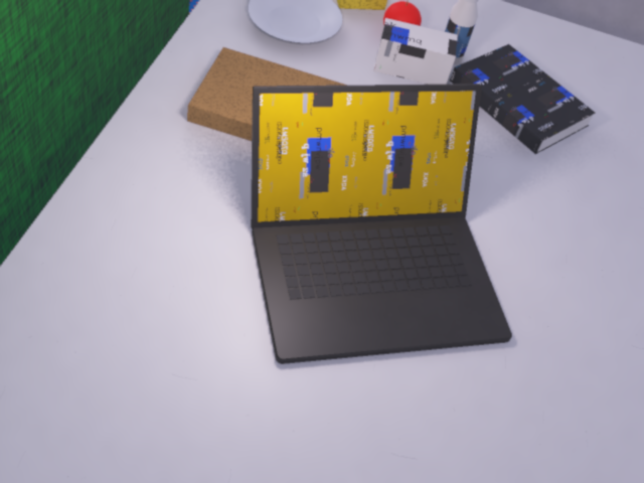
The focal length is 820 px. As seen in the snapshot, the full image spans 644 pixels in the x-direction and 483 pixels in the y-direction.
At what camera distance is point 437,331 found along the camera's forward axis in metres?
1.100

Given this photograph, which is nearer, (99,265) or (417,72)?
(99,265)

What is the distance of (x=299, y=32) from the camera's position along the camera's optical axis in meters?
1.483

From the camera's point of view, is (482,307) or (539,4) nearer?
(482,307)

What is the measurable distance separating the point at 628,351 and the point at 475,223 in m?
0.286

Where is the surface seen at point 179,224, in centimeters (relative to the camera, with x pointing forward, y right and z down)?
(116.2, -20.2, -2.3)

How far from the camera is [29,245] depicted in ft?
3.607

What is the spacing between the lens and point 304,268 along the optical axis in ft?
3.713

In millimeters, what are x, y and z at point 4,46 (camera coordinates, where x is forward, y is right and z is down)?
(1187, -459, -281)

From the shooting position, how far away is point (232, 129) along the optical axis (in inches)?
50.49

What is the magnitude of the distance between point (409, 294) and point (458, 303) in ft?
0.229

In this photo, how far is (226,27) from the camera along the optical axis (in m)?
1.465

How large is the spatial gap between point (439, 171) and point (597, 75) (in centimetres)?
53.5

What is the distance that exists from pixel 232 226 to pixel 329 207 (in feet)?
0.463

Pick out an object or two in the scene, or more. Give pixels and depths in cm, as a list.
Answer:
- box (416,52): 140.8 cm
- plate (297,18): 150.9 cm
- book (524,98): 142.2 cm
- laptop (368,220): 120.6 cm

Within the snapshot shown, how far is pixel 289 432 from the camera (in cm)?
98.6

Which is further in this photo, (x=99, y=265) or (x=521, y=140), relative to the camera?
(x=521, y=140)

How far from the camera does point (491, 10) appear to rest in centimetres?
163.5
